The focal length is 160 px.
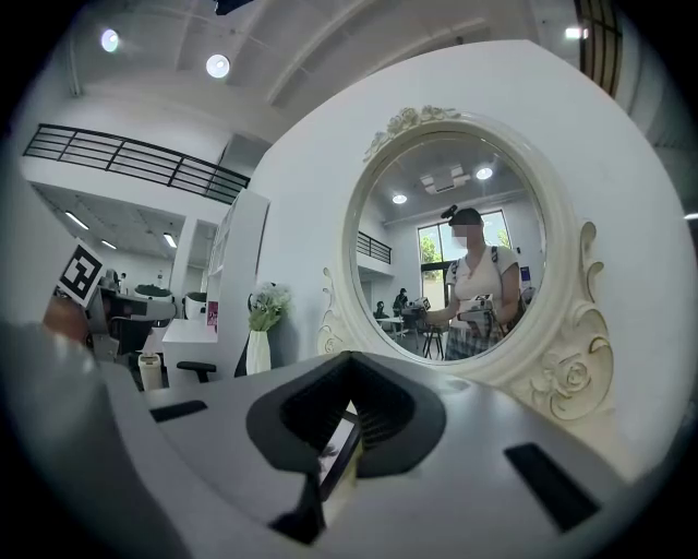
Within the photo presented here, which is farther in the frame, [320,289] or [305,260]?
[305,260]

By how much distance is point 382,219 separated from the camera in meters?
0.443

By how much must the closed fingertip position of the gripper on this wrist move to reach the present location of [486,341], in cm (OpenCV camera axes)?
(25.2, 6.6, 12.9)

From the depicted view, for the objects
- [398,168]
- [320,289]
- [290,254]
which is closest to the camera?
[398,168]

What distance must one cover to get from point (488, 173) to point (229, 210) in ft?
6.225

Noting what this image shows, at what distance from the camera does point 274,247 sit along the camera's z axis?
996mm

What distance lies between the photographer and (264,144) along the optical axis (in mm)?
3674

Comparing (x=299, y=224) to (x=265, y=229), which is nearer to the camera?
(x=299, y=224)

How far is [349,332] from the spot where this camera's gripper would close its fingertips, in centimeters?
31.7

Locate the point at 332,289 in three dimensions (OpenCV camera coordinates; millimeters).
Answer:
(-55, 43, 479)

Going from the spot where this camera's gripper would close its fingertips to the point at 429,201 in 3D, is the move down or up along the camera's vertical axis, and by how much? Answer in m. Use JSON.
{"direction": "up", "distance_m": 0.231}

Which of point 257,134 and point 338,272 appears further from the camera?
point 257,134

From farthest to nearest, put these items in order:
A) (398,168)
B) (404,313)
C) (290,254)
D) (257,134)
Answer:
1. (257,134)
2. (290,254)
3. (398,168)
4. (404,313)

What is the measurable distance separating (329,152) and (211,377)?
156.5 centimetres

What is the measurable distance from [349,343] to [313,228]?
19.00 inches

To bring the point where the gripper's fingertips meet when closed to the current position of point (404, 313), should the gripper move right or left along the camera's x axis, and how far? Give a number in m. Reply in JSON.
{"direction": "right", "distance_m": 0.128}

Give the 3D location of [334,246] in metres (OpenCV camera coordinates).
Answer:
(-0.049, -0.086, 0.487)

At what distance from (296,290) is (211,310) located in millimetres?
1403

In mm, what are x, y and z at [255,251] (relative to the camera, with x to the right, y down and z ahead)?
(-755, -186, 1202)

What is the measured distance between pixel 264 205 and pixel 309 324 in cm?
119.0

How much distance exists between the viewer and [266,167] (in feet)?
6.402

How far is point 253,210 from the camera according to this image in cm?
119.5

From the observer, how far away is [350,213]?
481mm

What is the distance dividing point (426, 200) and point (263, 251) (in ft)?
3.801

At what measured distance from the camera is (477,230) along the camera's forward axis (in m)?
0.281

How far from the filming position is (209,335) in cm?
101.0

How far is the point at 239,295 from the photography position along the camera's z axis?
1.072 m
